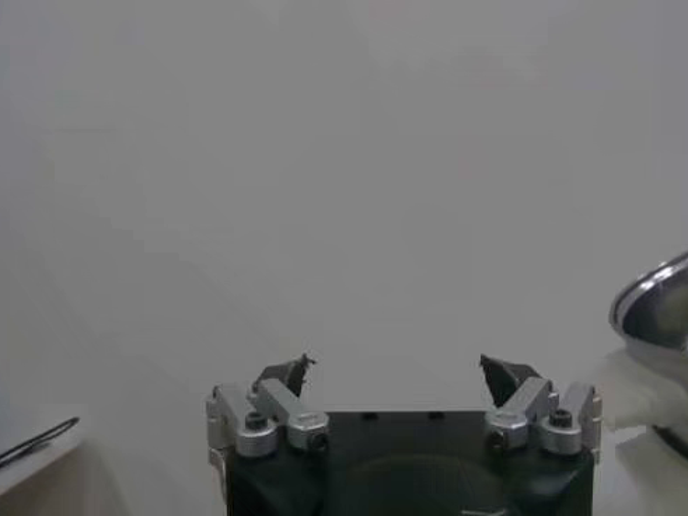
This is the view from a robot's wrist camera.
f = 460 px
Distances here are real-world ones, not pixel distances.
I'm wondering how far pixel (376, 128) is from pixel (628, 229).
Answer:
Around 31.6 cm
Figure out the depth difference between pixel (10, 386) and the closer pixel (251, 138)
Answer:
Around 8.8 cm
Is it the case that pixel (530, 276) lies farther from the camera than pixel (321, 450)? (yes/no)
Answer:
Yes
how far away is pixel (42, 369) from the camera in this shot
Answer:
Around 63.6 cm
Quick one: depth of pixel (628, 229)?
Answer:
Around 51.4 cm
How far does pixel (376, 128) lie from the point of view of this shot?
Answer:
Around 53.6 cm
